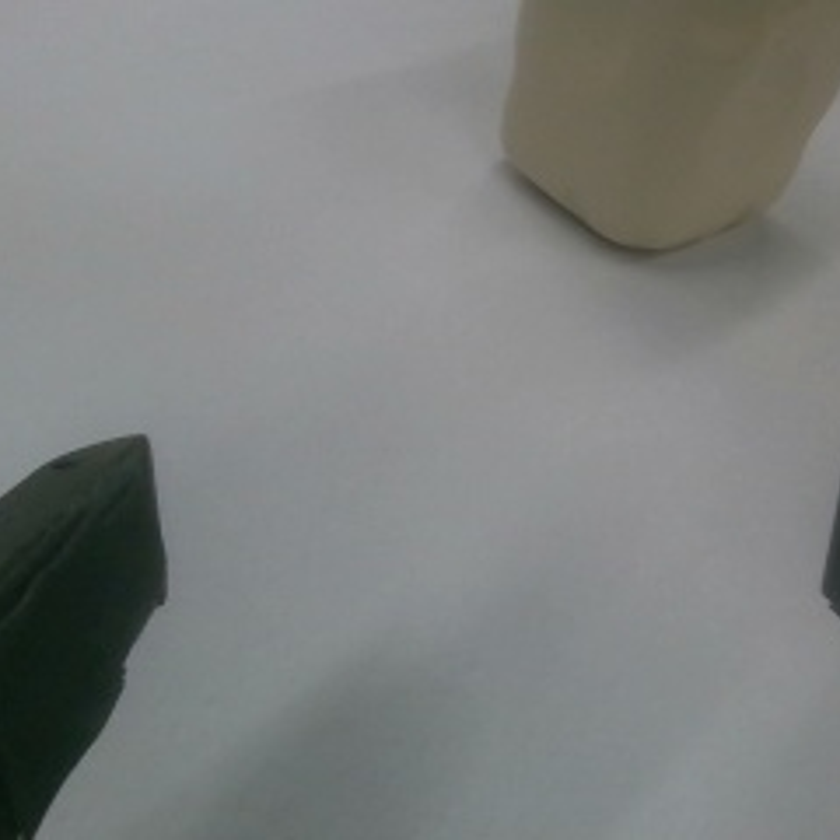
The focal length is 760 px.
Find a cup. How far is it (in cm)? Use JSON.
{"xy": [677, 106], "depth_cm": 20.1}
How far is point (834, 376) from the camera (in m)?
0.217
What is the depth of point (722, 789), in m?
0.138
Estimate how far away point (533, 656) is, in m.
0.151
